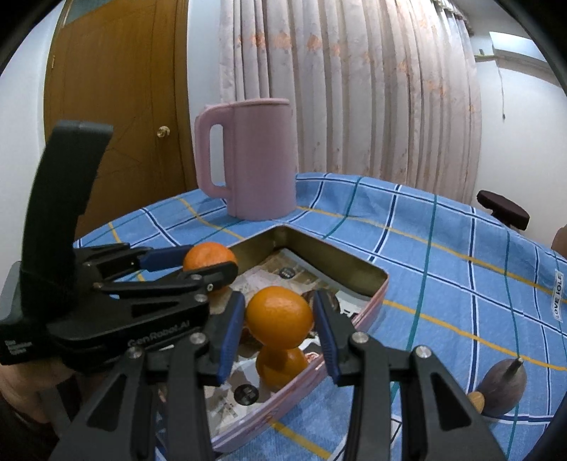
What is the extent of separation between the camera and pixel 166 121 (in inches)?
31.33

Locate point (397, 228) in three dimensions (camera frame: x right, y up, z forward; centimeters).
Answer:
(19.9, 2.4, 31.9)

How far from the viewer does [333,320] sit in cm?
8.8

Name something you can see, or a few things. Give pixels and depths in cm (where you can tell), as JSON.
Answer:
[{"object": "dark pointed fruit", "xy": [505, 386]}, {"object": "tin", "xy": [368, 273], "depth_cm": 19.2}]

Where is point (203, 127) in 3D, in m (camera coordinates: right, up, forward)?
(-0.114, 0.180, 0.292)

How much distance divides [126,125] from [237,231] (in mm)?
851

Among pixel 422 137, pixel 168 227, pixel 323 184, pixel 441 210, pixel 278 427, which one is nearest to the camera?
pixel 278 427

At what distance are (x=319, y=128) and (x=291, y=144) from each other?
708 mm

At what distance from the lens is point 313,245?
0.241 metres

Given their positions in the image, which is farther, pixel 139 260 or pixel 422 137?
pixel 422 137

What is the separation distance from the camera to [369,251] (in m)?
0.283

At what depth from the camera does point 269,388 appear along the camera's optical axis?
0.443ft

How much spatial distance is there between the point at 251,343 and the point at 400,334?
0.448 feet

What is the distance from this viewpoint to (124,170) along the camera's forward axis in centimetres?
77.2

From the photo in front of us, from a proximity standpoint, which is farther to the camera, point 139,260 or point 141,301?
point 139,260

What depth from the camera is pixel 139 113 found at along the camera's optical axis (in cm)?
69.7

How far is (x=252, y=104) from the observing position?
28.9 centimetres

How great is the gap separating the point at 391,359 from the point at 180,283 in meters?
0.111
